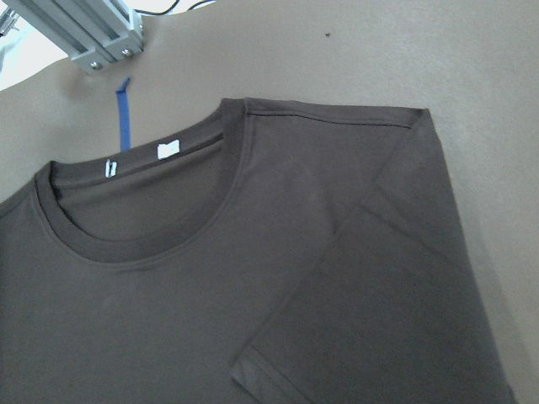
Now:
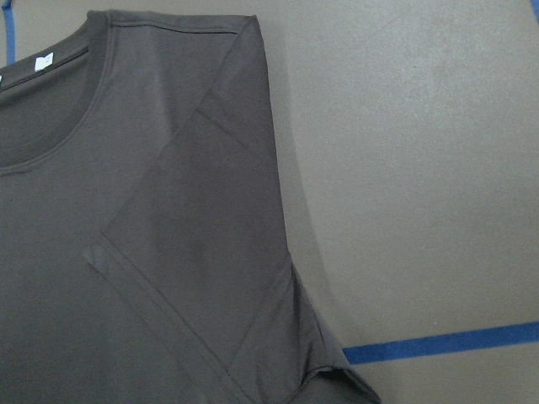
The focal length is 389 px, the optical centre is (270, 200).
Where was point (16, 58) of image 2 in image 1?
[132, 144]
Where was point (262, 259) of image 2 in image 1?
[470, 389]
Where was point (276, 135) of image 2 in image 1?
[465, 237]
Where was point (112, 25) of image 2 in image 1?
[249, 114]
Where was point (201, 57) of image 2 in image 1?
[360, 150]
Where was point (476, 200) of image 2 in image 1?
out of view
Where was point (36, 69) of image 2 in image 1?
[159, 157]
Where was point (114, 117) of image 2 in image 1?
[257, 211]
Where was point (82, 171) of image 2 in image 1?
[221, 271]
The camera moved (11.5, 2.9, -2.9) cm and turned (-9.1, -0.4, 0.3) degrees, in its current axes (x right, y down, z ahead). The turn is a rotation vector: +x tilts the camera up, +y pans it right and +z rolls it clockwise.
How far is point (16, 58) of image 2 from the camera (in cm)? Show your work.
In image 1: (132, 144)
Lens distortion: small
With the camera's turn undone = (132, 144) rotated by (9.1, 0.4, -0.3) degrees = (130, 80)
Disparity in x = 130 - 16 = 114 px
Pixels from centre = 130 - 270 = -140 px
Depth = (focal length * move right - pixels from centre * move ahead) / disparity = (389 * 11.5 - (-140) * (-2.9)) / 114 = (4473.5 - 406) / 114 = 4067.5 / 114 = 35.7 cm
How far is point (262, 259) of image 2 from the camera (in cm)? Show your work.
In image 1: (470, 389)
Lens distortion: small
With the camera's turn undone = (470, 389) rotated by (9.1, 0.4, -0.3) degrees = (462, 317)
Disparity in x = 462 - 262 = 200 px
Pixels from centre = 462 - 270 = 192 px
Depth = (focal length * move right - pixels from centre * move ahead) / disparity = (389 * 11.5 - 192 * (-2.9)) / 200 = (4473.5 - (-556.8)) / 200 = 5030.3 / 200 = 25.2 cm
